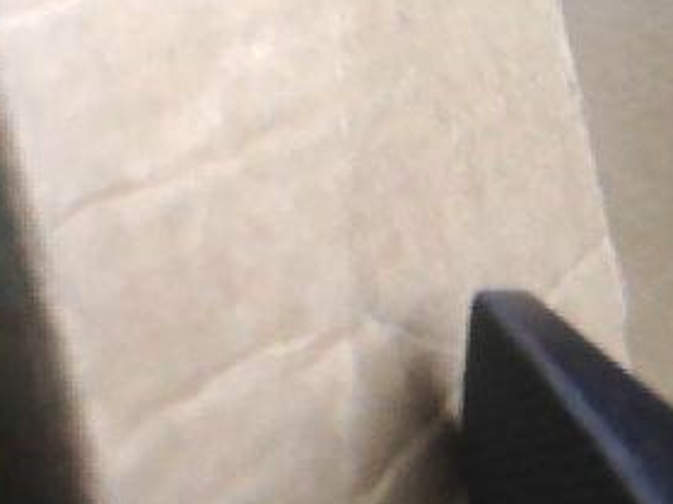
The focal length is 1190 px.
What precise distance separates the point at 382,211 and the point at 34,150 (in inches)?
1.88

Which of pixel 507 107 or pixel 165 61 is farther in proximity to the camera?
pixel 507 107

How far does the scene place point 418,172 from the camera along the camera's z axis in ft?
0.46

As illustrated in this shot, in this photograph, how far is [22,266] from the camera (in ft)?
0.31

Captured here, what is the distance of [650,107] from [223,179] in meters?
0.17

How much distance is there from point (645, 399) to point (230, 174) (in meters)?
0.04

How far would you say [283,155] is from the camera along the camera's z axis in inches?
4.66

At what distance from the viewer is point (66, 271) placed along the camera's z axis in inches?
3.79

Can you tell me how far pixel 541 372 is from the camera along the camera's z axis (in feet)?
0.34

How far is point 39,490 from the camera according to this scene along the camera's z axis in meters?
0.10

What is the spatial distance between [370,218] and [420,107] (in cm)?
1.8

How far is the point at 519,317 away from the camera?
0.369 ft

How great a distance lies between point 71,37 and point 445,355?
0.06 meters

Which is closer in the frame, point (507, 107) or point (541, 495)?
point (541, 495)

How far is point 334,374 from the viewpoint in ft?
0.40

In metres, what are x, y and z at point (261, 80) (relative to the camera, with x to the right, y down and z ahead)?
(-0.007, -0.017, 0.117)

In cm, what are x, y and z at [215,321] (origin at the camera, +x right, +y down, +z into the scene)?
(-1.1, 0.6, 11.0)

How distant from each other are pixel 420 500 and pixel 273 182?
0.04 m

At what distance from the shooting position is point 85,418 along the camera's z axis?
9.8cm

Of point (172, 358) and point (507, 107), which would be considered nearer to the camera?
point (172, 358)

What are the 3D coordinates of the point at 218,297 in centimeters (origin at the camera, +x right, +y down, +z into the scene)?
(-1.1, 0.4, 11.0)
